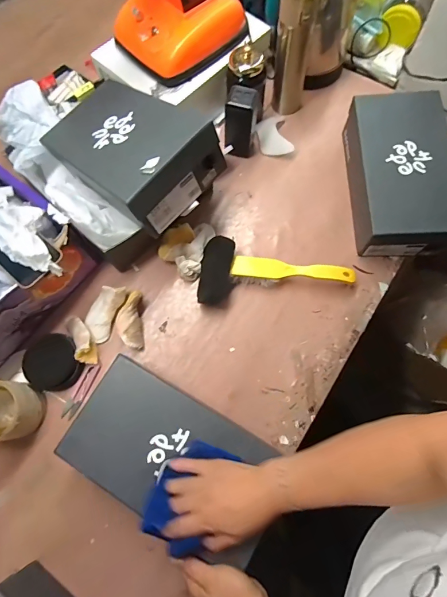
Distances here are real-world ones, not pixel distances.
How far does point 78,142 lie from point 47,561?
2.179 feet

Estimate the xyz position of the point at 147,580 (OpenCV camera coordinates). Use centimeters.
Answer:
(-11.4, 42.4, 54.4)

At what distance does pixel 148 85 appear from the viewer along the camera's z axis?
0.657m

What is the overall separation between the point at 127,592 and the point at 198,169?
0.648 meters

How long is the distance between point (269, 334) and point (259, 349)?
33 millimetres

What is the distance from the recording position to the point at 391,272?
2.117 feet

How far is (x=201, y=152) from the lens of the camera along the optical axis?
53.5cm

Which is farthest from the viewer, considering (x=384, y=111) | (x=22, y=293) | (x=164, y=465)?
(x=384, y=111)

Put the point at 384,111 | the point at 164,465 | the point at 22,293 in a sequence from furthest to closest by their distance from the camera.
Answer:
1. the point at 384,111
2. the point at 22,293
3. the point at 164,465

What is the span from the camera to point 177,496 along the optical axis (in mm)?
462

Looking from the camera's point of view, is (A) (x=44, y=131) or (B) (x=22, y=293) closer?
(B) (x=22, y=293)

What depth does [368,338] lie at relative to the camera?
1124mm

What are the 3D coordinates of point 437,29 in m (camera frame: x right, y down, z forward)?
(0.401, -0.504, 0.635)

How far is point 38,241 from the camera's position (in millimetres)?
494

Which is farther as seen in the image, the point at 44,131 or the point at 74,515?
the point at 44,131

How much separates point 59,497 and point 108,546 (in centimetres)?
10.9

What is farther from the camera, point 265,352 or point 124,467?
point 265,352

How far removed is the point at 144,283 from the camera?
668mm

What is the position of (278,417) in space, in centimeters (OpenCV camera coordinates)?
(9.0, 19.5, 58.5)

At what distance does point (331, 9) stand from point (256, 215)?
0.423 meters

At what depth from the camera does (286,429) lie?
0.579 meters

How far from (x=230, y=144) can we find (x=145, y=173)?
0.269m

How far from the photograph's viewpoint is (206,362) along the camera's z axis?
61.8 cm
